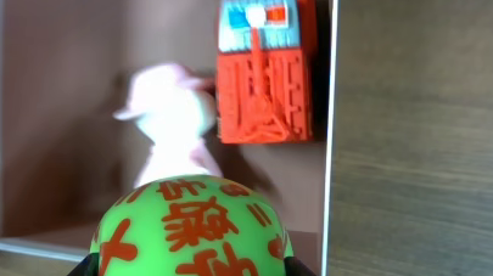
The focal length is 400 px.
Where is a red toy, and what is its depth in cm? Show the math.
Pixel: (268, 39)
Edge pixels: (217, 60), (308, 60)
Size in pixels = 308 - 217 = 91 px
Physical size ≈ 4.6 cm
Distance from the camera = focal length · physical size / size in pixels = 400 · 4.6 / 91 = 20.2 cm
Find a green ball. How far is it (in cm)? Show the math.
Pixel: (192, 244)
Edge pixels: (100, 261), (283, 261)
Size in pixels = 283 - 100 = 183 px
Physical size ≈ 3.9 cm
Distance from the camera = focal length · physical size / size in pixels = 400 · 3.9 / 183 = 8.5 cm
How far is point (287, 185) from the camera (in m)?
0.266
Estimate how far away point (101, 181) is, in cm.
30.3
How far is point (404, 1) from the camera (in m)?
0.244
